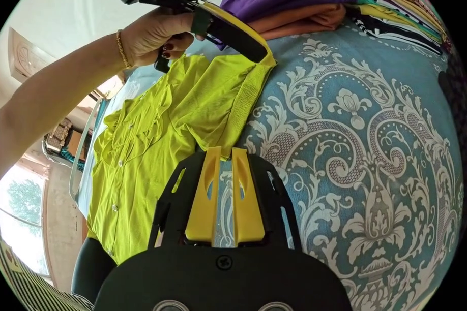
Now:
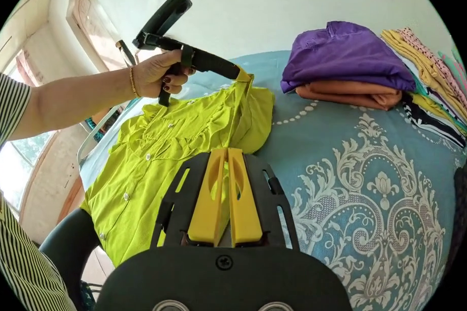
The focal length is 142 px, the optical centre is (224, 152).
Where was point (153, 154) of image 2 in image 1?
[123, 159]
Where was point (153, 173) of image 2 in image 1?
[127, 175]
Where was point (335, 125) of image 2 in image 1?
[276, 60]
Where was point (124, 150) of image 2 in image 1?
[103, 167]
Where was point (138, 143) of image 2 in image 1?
[110, 155]
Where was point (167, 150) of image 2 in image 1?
[133, 150]
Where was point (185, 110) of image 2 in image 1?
[140, 105]
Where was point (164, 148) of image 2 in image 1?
[130, 148]
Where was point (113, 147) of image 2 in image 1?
[93, 169]
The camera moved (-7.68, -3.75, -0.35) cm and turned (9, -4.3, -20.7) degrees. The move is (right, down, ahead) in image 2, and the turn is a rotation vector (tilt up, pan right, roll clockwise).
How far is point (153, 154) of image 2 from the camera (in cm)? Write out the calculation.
In image 1: (123, 159)
Lens distortion: too large to triangulate
Estimated depth ≈ 47.1 cm
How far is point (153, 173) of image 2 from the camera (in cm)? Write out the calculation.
In image 1: (127, 175)
Lens distortion: too large to triangulate
Estimated depth ≈ 40.7 cm
